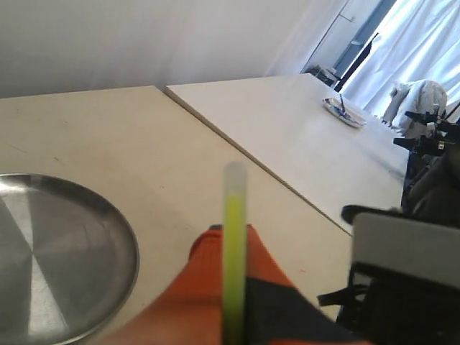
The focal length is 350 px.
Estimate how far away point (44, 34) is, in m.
0.696
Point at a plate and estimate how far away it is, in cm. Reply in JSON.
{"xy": [350, 118], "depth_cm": 157.5}
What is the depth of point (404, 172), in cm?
138.2
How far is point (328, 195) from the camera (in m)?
0.906
